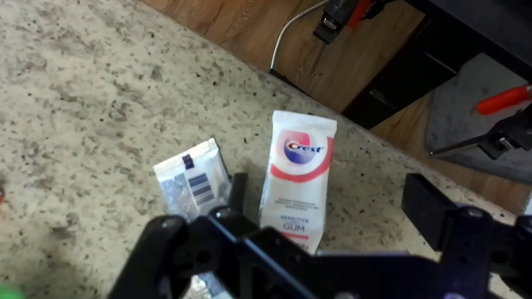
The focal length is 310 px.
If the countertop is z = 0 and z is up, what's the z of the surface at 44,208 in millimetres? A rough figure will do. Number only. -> 0
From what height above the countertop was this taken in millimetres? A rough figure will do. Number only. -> 173
